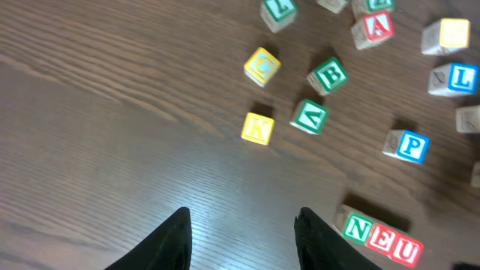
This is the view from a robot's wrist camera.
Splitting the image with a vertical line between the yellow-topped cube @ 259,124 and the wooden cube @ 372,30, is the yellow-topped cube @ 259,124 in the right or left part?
left
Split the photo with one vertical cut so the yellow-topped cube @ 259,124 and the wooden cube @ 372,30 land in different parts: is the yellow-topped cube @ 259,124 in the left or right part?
left
